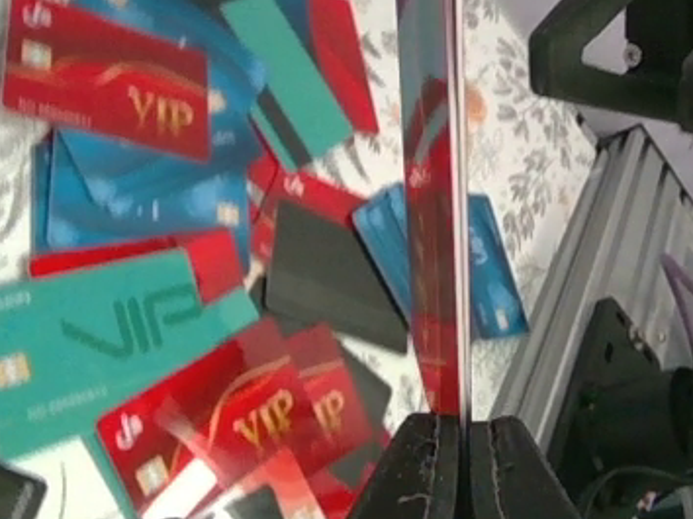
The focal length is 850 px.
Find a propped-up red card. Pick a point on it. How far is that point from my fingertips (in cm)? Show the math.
Where the fingertips would meet: at (466, 460), depth ≈ 9.5 cm
Propped-up red card: at (96, 77), depth ≈ 33.0 cm
Forward = object depth − fingertip depth = 33.0 − 9.5 = 23.5 cm
Right of the fingertips ≈ -14.0 cm
Down from the fingertips ≈ -6.4 cm
Distance = √(forward² + right² + down²) = √(23.5² + (-14.0)² + (-6.4)²) = 28.1 cm
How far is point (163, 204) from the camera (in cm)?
33.3
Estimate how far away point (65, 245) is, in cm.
29.7
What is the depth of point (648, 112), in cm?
22.3
